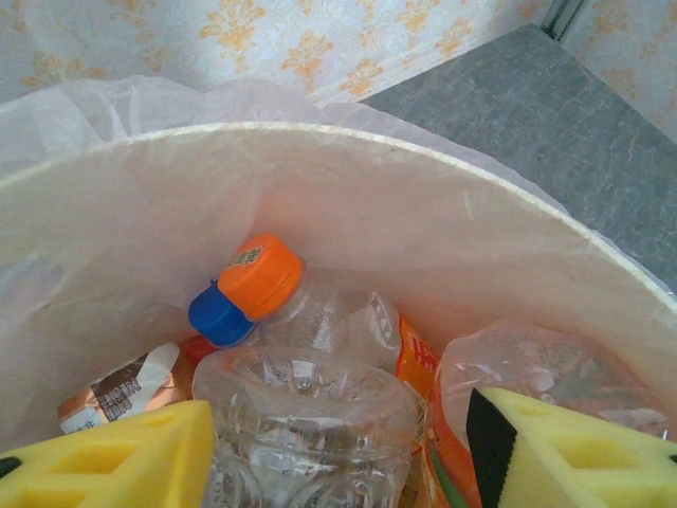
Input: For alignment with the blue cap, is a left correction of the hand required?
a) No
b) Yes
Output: b
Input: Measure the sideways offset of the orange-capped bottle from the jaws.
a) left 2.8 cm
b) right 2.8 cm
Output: a
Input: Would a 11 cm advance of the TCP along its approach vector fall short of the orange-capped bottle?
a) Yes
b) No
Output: b
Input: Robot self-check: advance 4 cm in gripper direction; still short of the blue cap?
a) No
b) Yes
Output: b
